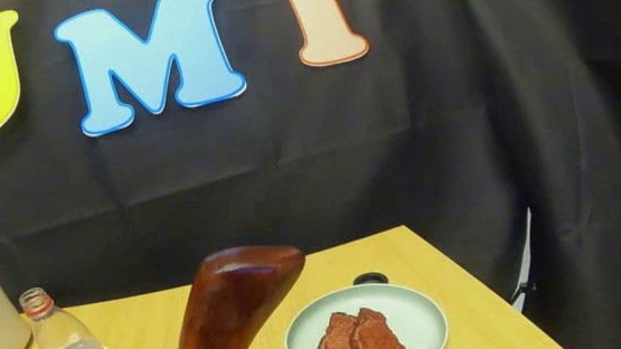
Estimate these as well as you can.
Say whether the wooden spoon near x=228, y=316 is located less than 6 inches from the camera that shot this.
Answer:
Yes.
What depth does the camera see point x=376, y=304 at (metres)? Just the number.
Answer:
0.459
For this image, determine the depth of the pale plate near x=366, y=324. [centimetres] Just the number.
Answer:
41.1
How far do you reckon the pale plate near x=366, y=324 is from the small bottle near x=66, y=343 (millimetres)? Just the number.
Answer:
342
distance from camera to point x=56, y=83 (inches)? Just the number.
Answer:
22.6
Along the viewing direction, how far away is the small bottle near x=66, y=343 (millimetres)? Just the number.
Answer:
246
